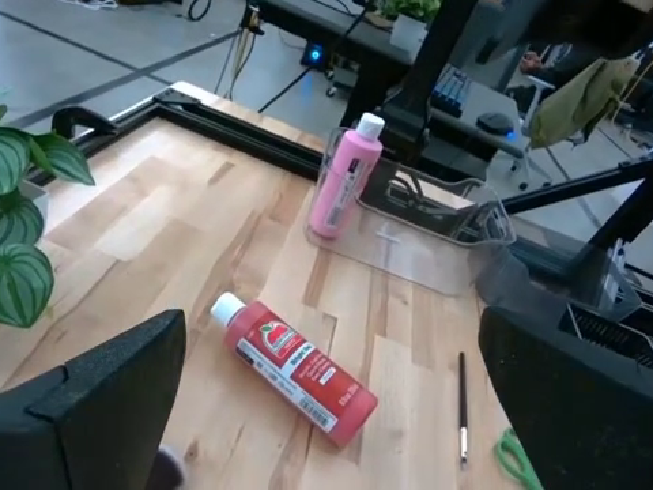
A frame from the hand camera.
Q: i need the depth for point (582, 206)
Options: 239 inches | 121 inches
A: 121 inches
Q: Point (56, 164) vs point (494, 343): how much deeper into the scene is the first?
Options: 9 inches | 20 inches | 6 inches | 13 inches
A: 9 inches
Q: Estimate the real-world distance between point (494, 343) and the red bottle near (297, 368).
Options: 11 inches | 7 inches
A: 11 inches
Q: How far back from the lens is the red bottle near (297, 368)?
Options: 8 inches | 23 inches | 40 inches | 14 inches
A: 14 inches
